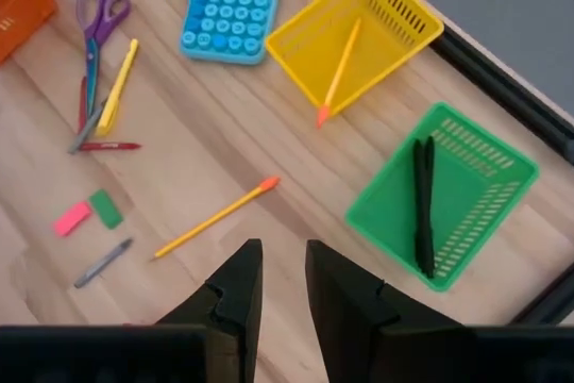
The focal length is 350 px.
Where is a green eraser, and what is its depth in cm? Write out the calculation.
Pixel: (102, 203)
Opposite edges: (94, 193), (117, 225)
Apparent size = √((117 - 94)² + (225 - 193)²) = 39 px
Physical size ≈ 5.1 cm
Depth = focal length · physical size / apparent size = 350 · 5.1 / 39 = 45.8 cm
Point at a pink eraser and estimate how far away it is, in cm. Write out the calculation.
Pixel: (79, 212)
Opposite edges: (56, 231), (89, 204)
Apparent size = √((89 - 56)² + (231 - 204)²) = 43 px
Physical size ≈ 5.3 cm
Depth = focal length · physical size / apparent size = 350 · 5.3 / 43 = 43.1 cm
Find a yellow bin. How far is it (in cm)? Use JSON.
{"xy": [400, 26], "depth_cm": 39.1}
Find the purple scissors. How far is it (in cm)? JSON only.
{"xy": [110, 17], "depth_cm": 46.5}
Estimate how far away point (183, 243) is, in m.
0.408
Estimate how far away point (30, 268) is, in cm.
42.9
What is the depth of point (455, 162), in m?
0.380
